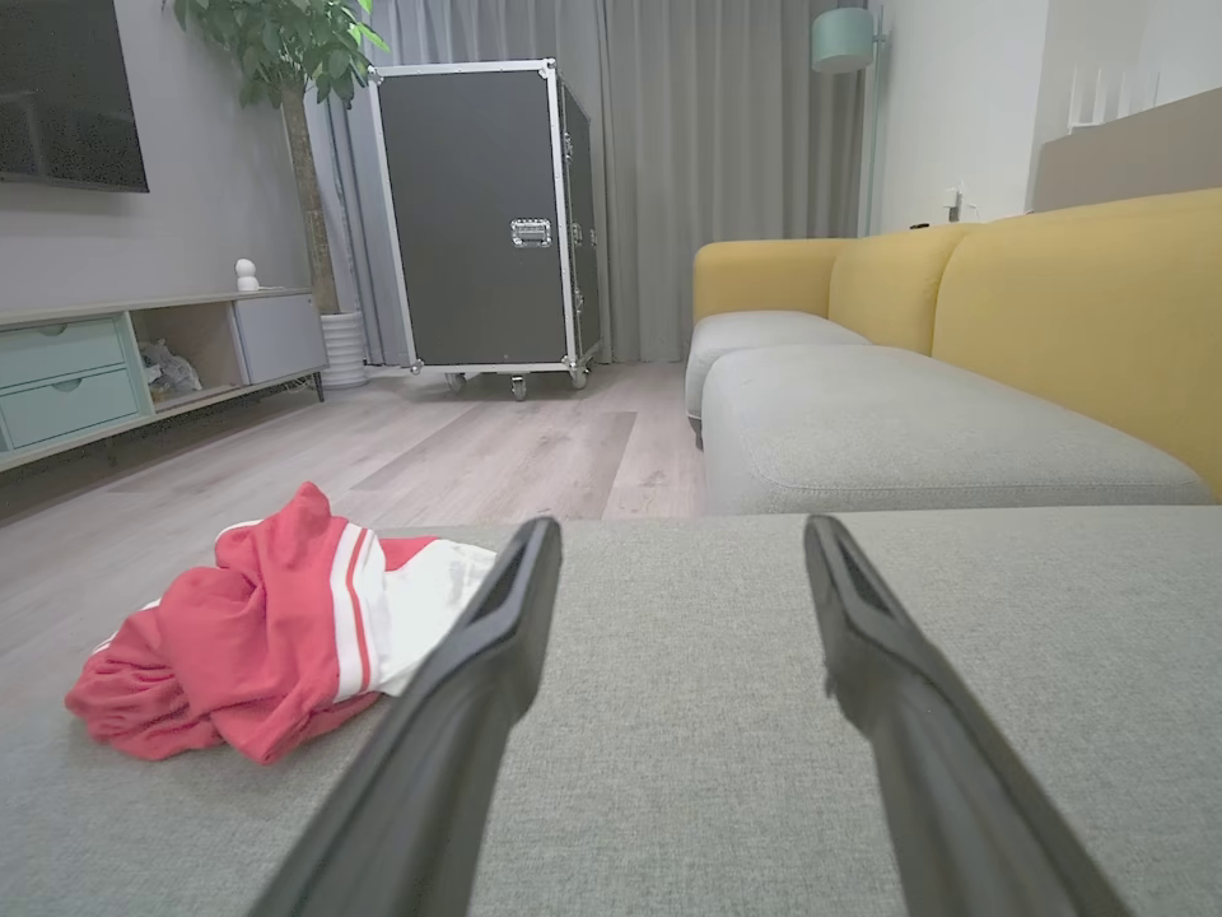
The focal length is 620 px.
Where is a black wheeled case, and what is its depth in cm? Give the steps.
Pixel: (488, 215)
Edge pixels: (476, 62), (498, 373)
Span in pixels = sqrt((498 - 476)^2 + (373 - 62)^2) = 312 px
Real span: about 116.9 cm
Distance = focal length * real span / span in pixels = 620 * 116.9 / 312 = 232.3 cm
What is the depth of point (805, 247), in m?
2.794
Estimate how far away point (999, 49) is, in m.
1.872
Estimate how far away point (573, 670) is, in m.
0.310
